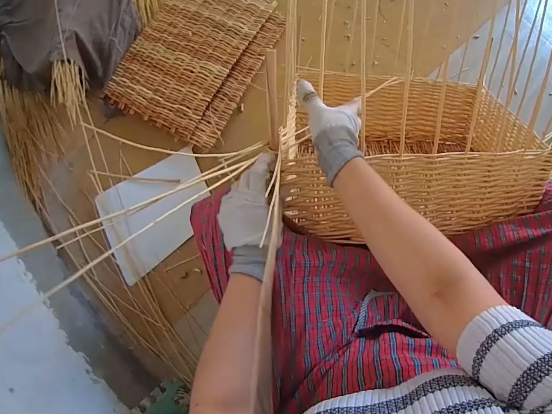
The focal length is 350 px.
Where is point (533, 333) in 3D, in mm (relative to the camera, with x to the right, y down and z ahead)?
(207, 119, 222)

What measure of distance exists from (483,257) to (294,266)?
324mm

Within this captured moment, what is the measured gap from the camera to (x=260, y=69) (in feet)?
3.15

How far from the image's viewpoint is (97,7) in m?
0.95

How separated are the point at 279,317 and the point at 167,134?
0.64 m

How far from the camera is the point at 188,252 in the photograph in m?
0.91

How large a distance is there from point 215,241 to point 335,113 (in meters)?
0.28

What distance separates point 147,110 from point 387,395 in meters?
0.91

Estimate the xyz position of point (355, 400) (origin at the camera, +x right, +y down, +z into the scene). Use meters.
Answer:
(0.062, 0.189, 0.293)

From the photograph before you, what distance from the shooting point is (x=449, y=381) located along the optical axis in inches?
10.11

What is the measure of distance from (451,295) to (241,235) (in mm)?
283

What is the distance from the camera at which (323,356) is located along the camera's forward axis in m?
0.49

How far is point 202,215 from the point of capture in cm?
61.4

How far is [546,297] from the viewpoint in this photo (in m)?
0.43

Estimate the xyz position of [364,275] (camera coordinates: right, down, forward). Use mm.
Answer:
(153, 124, 596)

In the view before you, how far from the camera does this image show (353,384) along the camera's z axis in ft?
1.30

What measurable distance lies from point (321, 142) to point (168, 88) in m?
0.66

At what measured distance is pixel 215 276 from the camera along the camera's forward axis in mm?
567
